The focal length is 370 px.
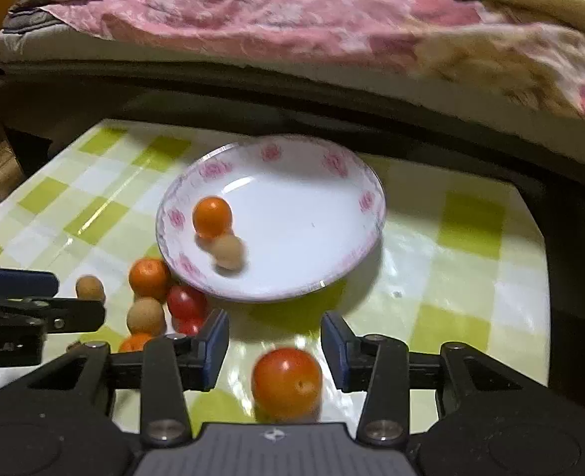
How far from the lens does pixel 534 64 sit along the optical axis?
208 mm

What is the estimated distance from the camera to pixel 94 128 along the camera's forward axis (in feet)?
1.537

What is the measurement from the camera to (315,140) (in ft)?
1.120

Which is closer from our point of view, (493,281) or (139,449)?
(139,449)

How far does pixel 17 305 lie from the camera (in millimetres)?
140

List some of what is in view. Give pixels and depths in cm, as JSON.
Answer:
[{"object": "brown round fruit", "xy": [228, 251], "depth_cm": 27.5}, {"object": "big tomato", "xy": [286, 381], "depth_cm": 18.9}]

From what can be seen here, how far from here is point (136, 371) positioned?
86 millimetres

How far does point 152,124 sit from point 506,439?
1.624ft

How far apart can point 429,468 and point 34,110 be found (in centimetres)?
84.8

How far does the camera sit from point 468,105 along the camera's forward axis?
27.0 centimetres

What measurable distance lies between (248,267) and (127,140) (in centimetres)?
27.5

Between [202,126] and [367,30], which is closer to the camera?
[367,30]

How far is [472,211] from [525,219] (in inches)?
2.02

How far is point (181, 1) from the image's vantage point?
335mm

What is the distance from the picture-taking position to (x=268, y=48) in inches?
11.52

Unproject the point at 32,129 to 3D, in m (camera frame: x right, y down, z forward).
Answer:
(-0.585, -0.246, 0.661)

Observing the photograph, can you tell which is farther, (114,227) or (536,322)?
(114,227)

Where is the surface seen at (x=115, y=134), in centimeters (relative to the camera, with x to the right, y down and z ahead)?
(-24.0, -14.1, 45.0)
